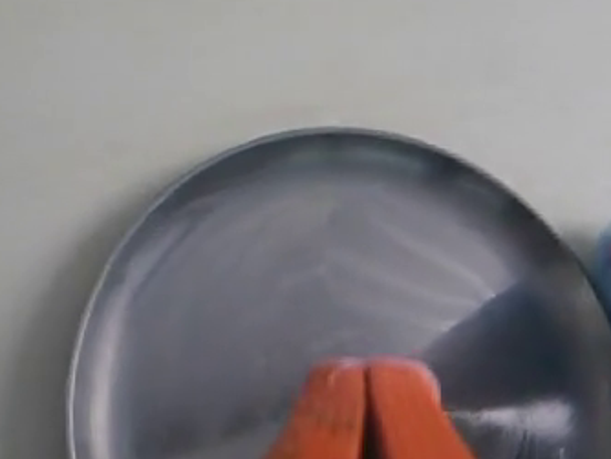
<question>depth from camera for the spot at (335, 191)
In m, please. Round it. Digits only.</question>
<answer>0.45</answer>
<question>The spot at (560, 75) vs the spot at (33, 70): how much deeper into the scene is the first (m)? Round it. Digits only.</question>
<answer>0.07</answer>
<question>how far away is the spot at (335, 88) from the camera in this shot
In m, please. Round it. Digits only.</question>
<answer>0.48</answer>
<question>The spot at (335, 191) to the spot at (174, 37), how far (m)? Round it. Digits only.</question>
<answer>0.12</answer>
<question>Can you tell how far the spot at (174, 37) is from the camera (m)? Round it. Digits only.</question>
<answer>0.47</answer>
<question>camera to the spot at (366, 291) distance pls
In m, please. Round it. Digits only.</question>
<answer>0.44</answer>
